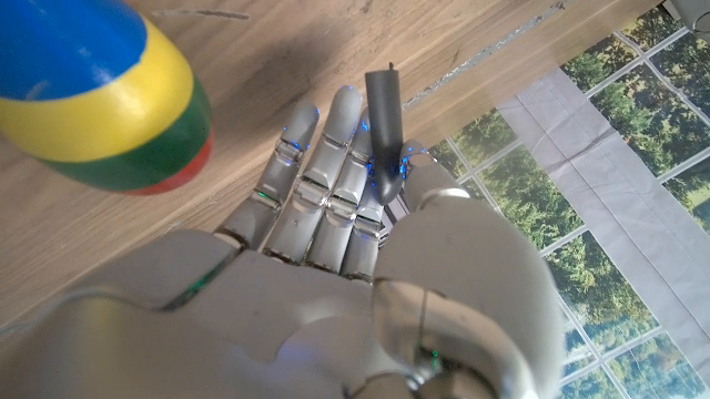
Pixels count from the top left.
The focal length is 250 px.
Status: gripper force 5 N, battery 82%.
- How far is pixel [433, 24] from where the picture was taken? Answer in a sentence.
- The camera sees pixel [433, 24] at a depth of 18.9 cm.
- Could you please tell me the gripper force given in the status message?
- 5 N
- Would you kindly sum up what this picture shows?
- A silvery robotic hand with a dark cylindrical object by its thumb and fingers is seen over a wood-grain surface, with a colourful banded object to one side and a view of greenery behind a grid of pale lines on the other.
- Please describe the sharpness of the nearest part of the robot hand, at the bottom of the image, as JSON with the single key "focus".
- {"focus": "soft"}
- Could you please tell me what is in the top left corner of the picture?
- It is a rounded, glossy object with blue, yellow, green and red bands.
